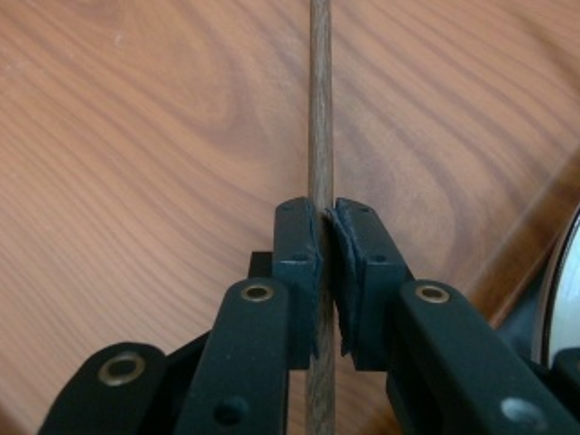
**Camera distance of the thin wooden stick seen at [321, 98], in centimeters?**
Roughly 12.1 centimeters.

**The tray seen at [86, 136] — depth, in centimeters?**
About 13.6 centimeters.

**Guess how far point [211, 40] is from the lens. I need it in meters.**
Around 0.142 meters.

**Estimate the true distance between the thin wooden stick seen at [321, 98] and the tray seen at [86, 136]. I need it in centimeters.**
I'd say 8.2 centimeters.

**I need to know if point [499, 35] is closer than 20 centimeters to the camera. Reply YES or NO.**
YES

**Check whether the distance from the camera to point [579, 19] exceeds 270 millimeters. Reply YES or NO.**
NO

